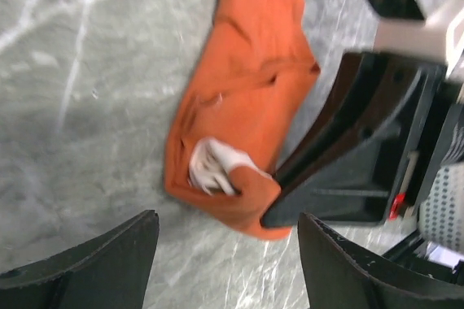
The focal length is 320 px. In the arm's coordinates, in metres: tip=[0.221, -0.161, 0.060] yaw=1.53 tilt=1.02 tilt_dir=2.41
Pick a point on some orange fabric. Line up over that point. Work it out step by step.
Orange fabric: pixel (254, 76)
Going straight down, the gripper lands at: (166, 200)
Error right in the image: about 0.058 m
Error up in the image: about 0.073 m
Image right, in the arm's axes = (cos(yaw), sin(yaw)) = (cos(1.53), sin(1.53)) = (0.041, 0.999)
Image up, in the arm's axes = (-sin(yaw), cos(yaw)) = (-0.999, 0.041)
Move = error right * image right + error up * image up = 0.058 * (0.041, 0.999) + 0.073 * (-0.999, 0.041) = (-0.071, 0.061) m
Goal = tip + move = (0.221, -0.161) + (-0.071, 0.061) = (0.150, -0.100) m
Distance to move = sqrt((-0.071)^2 + 0.061^2) = 0.094 m
Already lined up (within 0.02 m)? 0.094 >= 0.02, so no
